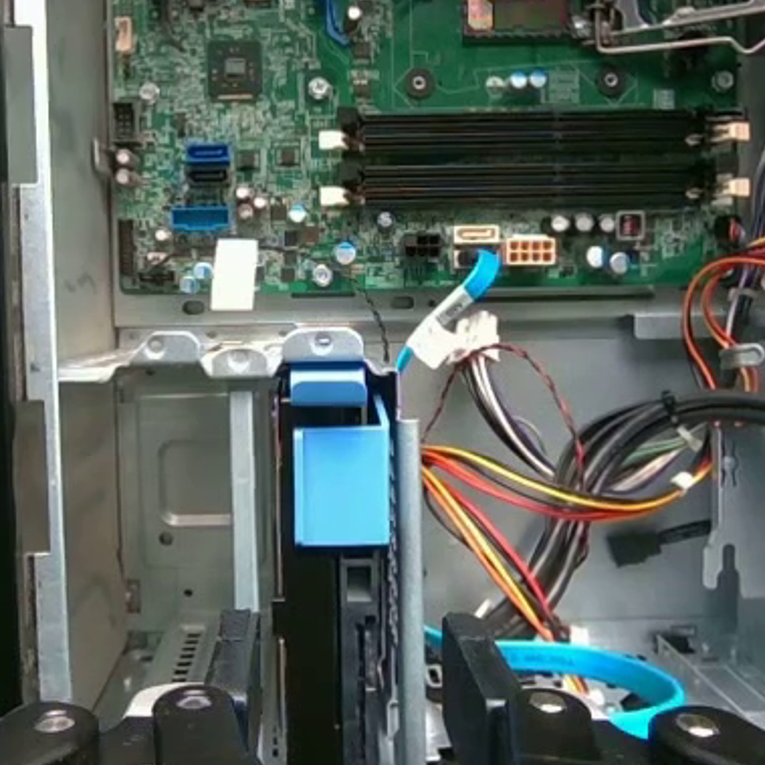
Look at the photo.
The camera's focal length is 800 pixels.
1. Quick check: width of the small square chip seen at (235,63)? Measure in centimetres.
2.0 centimetres
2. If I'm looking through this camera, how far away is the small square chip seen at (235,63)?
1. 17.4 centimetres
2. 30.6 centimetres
2.
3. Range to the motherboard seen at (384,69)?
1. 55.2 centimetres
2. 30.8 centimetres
2.
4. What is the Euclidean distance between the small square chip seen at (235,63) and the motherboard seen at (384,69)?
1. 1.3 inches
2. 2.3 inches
2.
